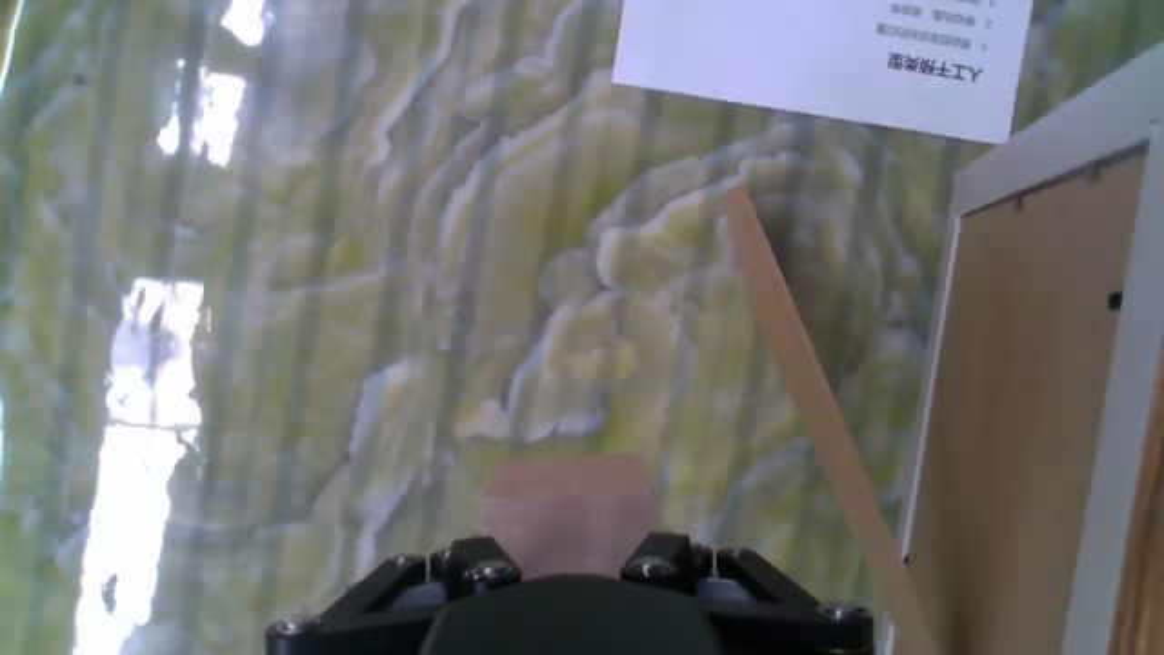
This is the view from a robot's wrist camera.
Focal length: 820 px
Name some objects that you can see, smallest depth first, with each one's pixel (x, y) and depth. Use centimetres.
white picture frame: [1123, 111], 22.7 cm
white paper sheet: [943, 68], 42.6 cm

